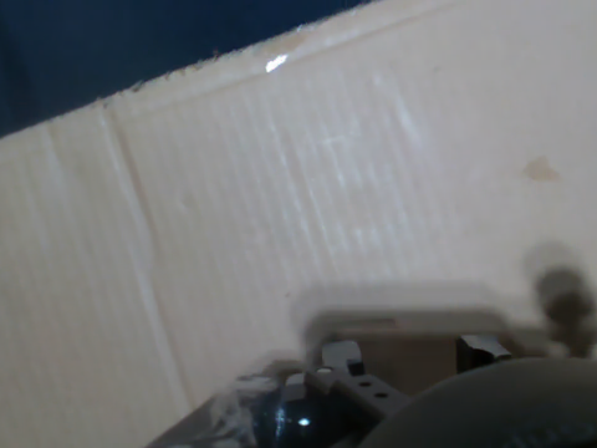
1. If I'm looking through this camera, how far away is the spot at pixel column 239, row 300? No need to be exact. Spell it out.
Twenty-eight centimetres
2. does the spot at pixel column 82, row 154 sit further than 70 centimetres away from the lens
No
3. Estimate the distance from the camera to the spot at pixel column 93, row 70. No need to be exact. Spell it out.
Twenty-eight centimetres
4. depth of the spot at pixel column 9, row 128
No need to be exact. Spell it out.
Twenty-eight centimetres
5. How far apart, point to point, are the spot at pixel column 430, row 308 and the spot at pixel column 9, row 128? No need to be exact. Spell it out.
Twenty-three centimetres
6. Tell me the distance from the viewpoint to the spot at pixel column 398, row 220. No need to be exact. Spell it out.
Twenty-eight centimetres
